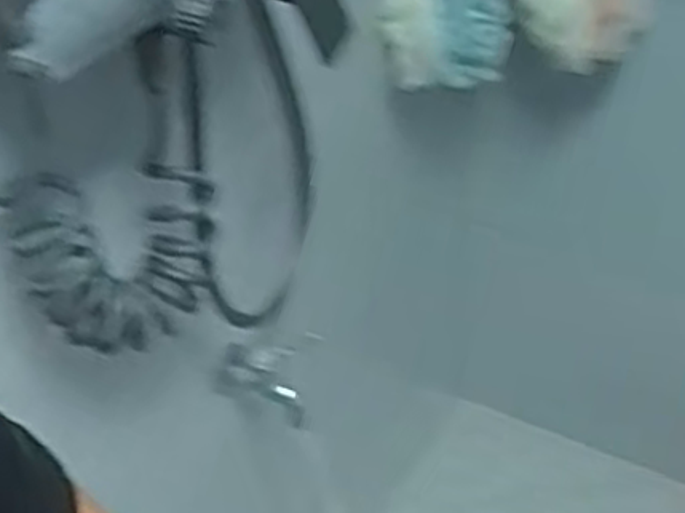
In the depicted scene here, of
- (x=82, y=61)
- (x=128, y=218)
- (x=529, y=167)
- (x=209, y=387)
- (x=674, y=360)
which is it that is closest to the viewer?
(x=82, y=61)

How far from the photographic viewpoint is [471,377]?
1621 mm

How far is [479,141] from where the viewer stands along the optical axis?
1263 mm

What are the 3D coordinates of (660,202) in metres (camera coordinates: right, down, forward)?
(0.399, -0.068, 1.311)

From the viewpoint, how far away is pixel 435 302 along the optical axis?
154.1cm

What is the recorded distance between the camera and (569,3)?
1.12 metres

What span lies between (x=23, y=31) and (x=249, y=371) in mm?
503

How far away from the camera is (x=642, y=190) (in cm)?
129.6

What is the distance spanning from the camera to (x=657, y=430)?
63.85 inches

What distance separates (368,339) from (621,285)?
38.6 centimetres

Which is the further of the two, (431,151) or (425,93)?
(431,151)

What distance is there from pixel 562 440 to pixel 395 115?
647 mm

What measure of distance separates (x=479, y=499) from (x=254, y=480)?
0.53 metres

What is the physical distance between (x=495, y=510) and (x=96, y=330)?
924mm

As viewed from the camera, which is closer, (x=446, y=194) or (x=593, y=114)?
(x=593, y=114)

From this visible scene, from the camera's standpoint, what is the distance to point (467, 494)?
5.225ft

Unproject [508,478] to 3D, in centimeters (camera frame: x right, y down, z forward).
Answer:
(24.8, 32.9, 159.9)

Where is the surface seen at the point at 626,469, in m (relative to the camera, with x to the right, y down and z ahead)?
(0.423, 0.315, 1.587)

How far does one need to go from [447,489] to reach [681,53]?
74.6cm

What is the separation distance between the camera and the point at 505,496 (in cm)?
158.3

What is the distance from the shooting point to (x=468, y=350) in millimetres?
1595

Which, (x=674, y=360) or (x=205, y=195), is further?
(x=674, y=360)

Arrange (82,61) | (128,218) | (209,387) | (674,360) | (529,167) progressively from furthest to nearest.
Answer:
1. (674,360)
2. (529,167)
3. (209,387)
4. (128,218)
5. (82,61)
